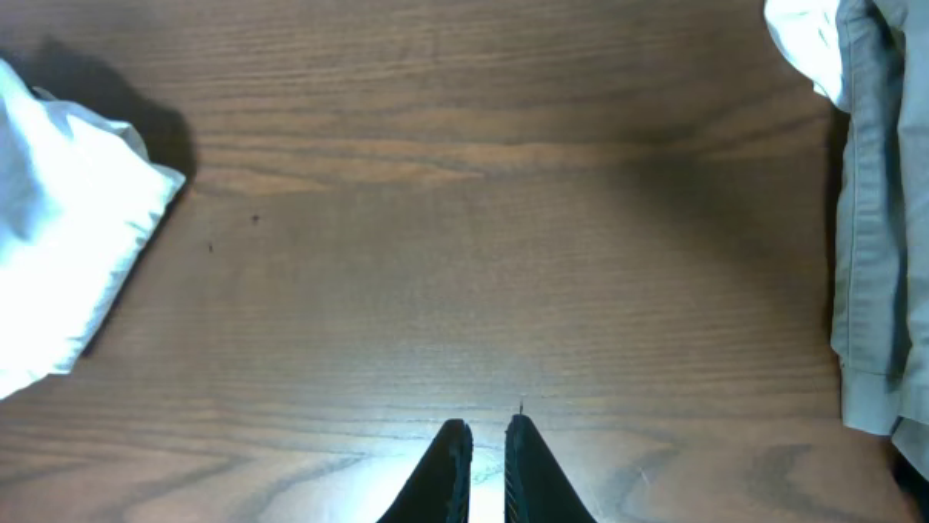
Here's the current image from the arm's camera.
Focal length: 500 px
<question>whats the distance to the grey-beige garment @ x=908, y=340 from the gripper fingers
No need to be exact.</question>
<answer>~28 centimeters</answer>
<question>Distance between end-effector fingertips and the white cloth @ x=86, y=194? No need to be exact.</question>
<answer>~36 centimeters</answer>
